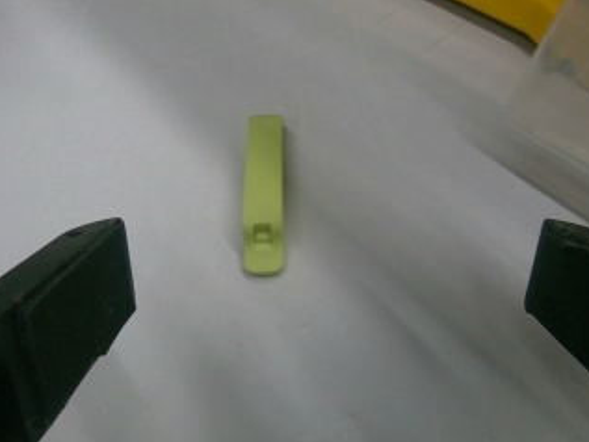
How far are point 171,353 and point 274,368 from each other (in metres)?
0.030

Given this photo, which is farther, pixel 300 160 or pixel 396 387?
pixel 300 160

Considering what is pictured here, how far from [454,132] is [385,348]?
3.73 inches

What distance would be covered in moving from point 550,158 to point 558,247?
0.100 metres

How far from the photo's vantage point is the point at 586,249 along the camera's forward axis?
7.3 centimetres

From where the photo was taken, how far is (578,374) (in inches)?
4.54

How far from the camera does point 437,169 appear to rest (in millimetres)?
154

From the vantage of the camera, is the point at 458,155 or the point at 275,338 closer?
the point at 275,338

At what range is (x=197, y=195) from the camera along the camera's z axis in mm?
146

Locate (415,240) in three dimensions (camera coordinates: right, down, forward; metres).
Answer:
(0.041, 0.007, 0.138)

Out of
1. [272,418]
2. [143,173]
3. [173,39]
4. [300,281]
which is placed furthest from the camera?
[173,39]

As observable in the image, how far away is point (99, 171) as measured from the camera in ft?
0.497

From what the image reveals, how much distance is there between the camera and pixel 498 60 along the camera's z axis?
0.189m

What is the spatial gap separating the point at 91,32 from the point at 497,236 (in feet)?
0.667

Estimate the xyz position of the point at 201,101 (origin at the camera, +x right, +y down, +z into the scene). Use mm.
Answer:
(-40, -51, 172)

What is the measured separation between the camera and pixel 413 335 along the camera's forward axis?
0.397 ft

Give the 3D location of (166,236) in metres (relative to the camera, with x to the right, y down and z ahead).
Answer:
(-0.044, 0.005, 0.137)

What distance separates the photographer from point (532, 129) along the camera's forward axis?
0.166 meters

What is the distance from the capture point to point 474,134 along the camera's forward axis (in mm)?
164

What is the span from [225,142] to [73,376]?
109 mm

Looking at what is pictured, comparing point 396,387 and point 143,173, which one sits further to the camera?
point 143,173

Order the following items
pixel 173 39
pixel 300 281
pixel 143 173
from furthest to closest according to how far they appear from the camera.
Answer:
pixel 173 39 → pixel 143 173 → pixel 300 281

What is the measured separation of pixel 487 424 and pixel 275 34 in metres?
0.183
